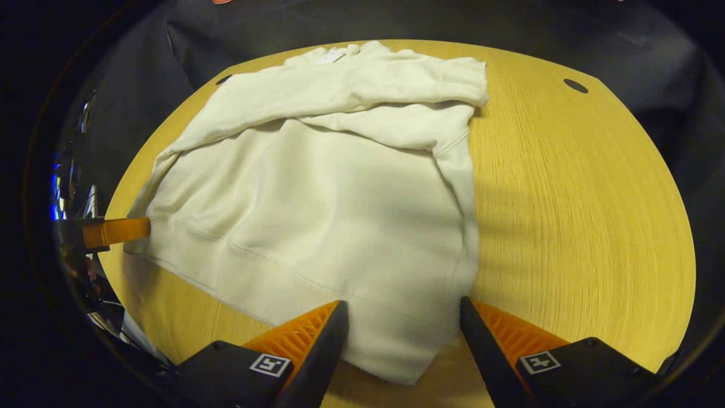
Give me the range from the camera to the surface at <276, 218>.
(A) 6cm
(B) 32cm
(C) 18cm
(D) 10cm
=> C
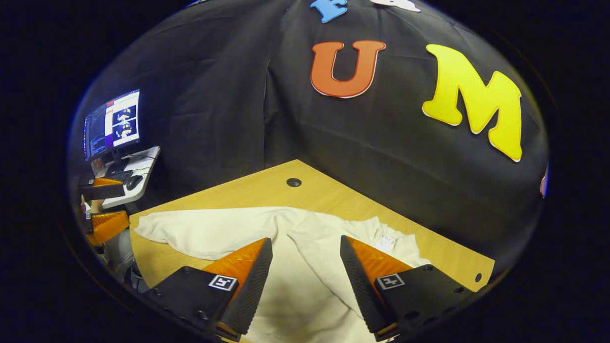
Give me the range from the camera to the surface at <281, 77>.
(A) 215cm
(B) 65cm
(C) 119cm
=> B
